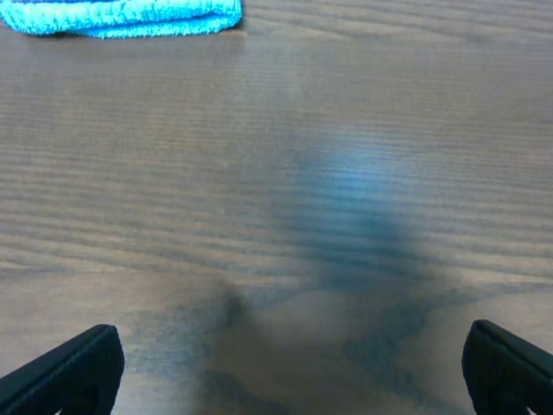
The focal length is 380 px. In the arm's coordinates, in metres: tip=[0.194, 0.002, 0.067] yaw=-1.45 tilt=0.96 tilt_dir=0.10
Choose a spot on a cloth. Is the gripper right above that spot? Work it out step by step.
Cloth: at (42, 17)
Spot straight below the gripper: (278, 372)
Offset right in the picture: about -0.162 m
Offset up in the picture: about 0.214 m
Picture right, in the arm's axes = (cos(yaw), sin(yaw)) = (cos(-1.45), sin(-1.45)) = (0.121, -0.993)
Picture up, in the arm's axes = (-sin(yaw), cos(yaw)) = (0.993, 0.121)
Move = offset right * picture right + offset up * picture up = -0.162 * (0.121, -0.993) + 0.214 * (0.993, 0.121) = (0.193, 0.187) m
New position = tip + move = (0.194, 0.002) + (0.193, 0.187) = (0.387, 0.189) m
Length of the move = sqrt(0.193^2 + 0.187^2) = 0.269 m
Lined up (within 0.02 m)? 0.269 >= 0.02, so no
